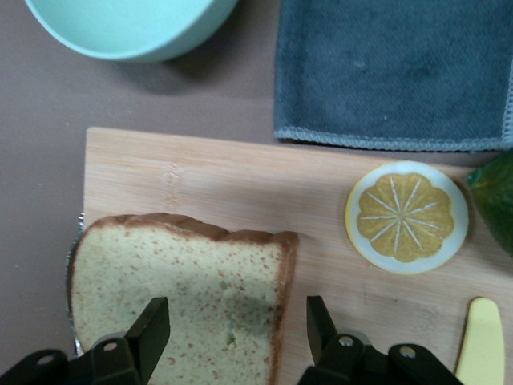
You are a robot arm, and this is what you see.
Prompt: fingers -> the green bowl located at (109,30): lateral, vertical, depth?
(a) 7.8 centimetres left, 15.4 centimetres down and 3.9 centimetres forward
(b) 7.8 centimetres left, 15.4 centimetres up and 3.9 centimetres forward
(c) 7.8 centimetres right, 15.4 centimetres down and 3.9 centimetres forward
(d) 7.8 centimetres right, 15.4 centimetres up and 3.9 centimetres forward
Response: b

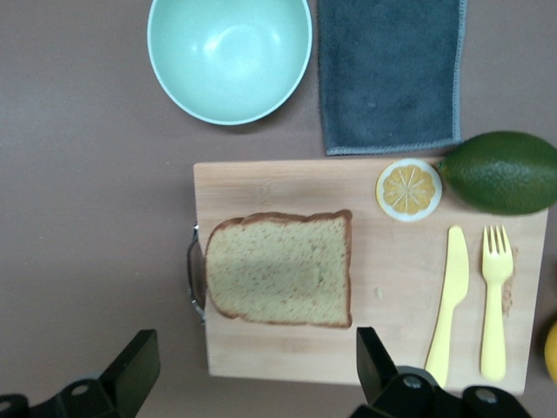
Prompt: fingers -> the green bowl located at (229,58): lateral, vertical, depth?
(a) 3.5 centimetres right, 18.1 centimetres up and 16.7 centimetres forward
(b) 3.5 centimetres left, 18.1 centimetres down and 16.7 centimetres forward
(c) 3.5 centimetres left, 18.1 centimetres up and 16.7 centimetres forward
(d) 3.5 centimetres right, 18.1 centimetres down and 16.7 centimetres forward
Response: c

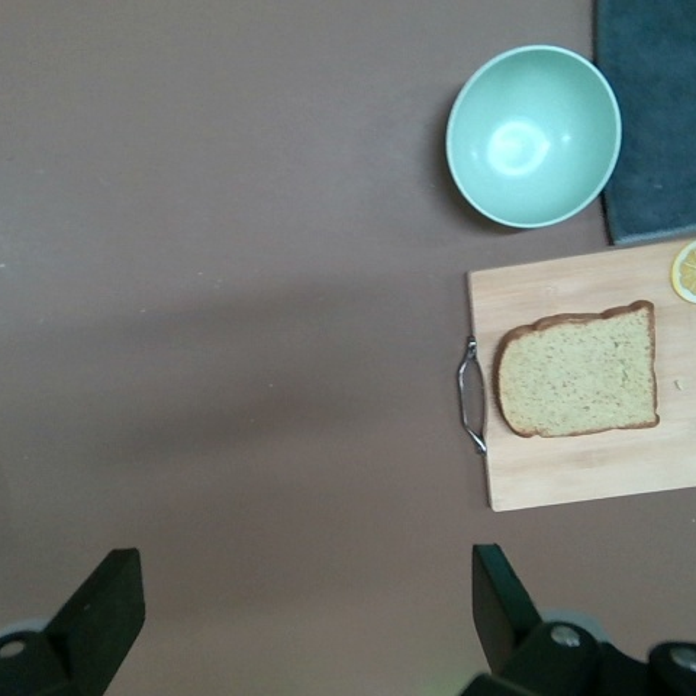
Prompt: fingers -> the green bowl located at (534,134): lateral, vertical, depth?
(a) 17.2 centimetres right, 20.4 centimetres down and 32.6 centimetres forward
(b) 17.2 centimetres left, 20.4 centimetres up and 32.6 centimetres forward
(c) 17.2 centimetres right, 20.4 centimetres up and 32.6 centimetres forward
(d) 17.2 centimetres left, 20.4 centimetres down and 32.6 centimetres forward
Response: c

